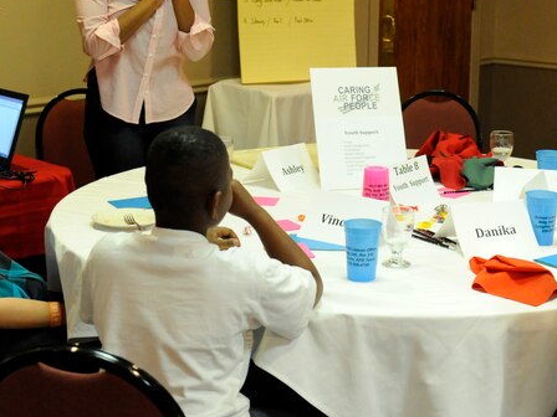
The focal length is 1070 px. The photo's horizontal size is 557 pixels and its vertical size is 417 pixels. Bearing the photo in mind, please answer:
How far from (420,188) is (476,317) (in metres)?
0.88

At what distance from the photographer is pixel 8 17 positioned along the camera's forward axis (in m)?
4.43

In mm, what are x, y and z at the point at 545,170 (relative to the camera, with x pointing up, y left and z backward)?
(109, -773, -3075)

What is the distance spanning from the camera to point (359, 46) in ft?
19.5

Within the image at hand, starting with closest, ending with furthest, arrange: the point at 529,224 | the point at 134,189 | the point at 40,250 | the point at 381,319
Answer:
the point at 381,319 → the point at 529,224 → the point at 134,189 → the point at 40,250

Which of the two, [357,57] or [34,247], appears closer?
[34,247]

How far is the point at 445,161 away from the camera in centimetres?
317

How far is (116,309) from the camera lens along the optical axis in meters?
1.89

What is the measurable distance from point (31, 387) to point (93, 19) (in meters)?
2.32

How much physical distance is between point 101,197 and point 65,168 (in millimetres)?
900

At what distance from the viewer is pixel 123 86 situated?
12.7 feet

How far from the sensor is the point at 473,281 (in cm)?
231

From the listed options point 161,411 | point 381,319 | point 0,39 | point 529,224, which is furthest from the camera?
point 0,39

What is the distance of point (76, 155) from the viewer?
165 inches

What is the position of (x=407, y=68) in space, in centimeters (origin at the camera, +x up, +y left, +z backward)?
(82, -76, -625)

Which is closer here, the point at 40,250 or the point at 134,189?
the point at 134,189

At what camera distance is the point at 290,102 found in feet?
16.5

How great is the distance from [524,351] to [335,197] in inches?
35.3

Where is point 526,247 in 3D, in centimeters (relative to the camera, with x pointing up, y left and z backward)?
(-9, -59, -253)

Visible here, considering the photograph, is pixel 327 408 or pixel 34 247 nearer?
pixel 327 408

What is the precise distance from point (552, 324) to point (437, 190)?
39.0 inches

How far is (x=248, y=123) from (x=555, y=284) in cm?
302

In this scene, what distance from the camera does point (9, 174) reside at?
141 inches
